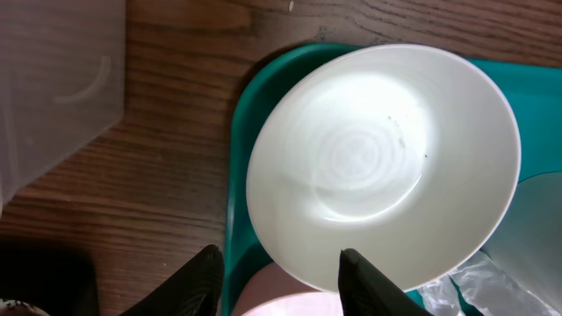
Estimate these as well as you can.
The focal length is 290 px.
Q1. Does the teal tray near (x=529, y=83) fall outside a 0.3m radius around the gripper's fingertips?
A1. No.

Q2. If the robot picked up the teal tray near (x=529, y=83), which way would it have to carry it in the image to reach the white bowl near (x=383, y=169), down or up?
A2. Down.

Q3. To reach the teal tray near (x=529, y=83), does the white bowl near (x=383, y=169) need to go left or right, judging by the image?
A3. Right.

